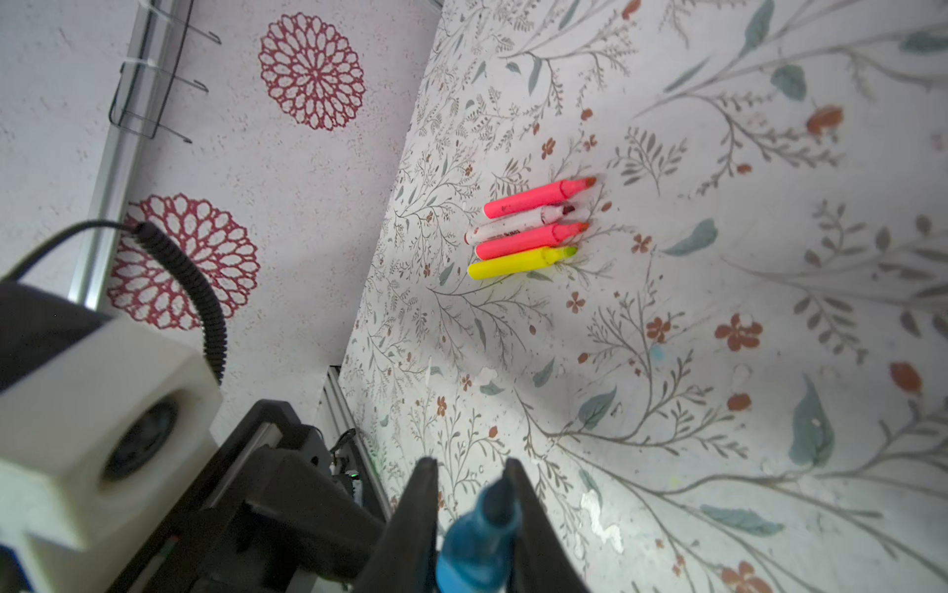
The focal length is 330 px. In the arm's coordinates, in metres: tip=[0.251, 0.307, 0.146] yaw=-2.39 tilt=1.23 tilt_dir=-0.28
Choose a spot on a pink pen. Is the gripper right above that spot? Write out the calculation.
Pink pen: at (536, 198)
Spot straight below the gripper: (683, 472)
Gap right in the picture: about -0.051 m
Gap up in the picture: about 0.184 m
Picture right, in the arm's axes = (cos(yaw), sin(yaw)) = (cos(-2.39), sin(-2.39)) = (-0.731, -0.683)
Picture up, in the arm's axes = (-sin(yaw), cos(yaw)) = (0.683, -0.731)
Move = gap right * picture right + gap up * picture up = -0.051 * (-0.731, -0.683) + 0.184 * (0.683, -0.731) = (0.163, -0.100) m
New position = tip + move = (0.251, 0.307) + (0.163, -0.100) = (0.414, 0.207) m
Length of the move = sqrt(0.163^2 + (-0.100)^2) = 0.191 m
Lined up (within 0.02 m)? 0.191 >= 0.02, so no
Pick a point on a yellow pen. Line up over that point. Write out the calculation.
Yellow pen: at (521, 262)
Spot straight below the gripper: (683, 472)
Gap right in the picture: about -0.076 m
Gap up in the picture: about 0.141 m
Picture right, in the arm's axes = (cos(yaw), sin(yaw)) = (cos(-2.39), sin(-2.39)) = (-0.731, -0.683)
Picture up, in the arm's axes = (-sin(yaw), cos(yaw)) = (0.683, -0.731)
Move = gap right * picture right + gap up * picture up = -0.076 * (-0.731, -0.683) + 0.141 * (0.683, -0.731) = (0.152, -0.051) m
New position = tip + move = (0.251, 0.307) + (0.152, -0.051) = (0.403, 0.256) m
Length of the move = sqrt(0.152^2 + (-0.051)^2) = 0.160 m
Lined up before the move (within 0.02 m)? 0.160 >= 0.02, so no
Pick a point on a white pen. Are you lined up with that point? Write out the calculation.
White pen: at (517, 223)
Spot straight below the gripper: (683, 472)
Gap right in the picture: about -0.072 m
Gap up in the picture: about 0.174 m
Picture right, in the arm's axes = (cos(yaw), sin(yaw)) = (cos(-2.39), sin(-2.39)) = (-0.731, -0.683)
Picture up, in the arm's axes = (-sin(yaw), cos(yaw)) = (0.683, -0.731)
Move = gap right * picture right + gap up * picture up = -0.072 * (-0.731, -0.683) + 0.174 * (0.683, -0.731) = (0.171, -0.078) m
New position = tip + move = (0.251, 0.307) + (0.171, -0.078) = (0.422, 0.229) m
Length of the move = sqrt(0.171^2 + (-0.078)^2) = 0.188 m
Lined up (within 0.02 m)? 0.188 >= 0.02, so no
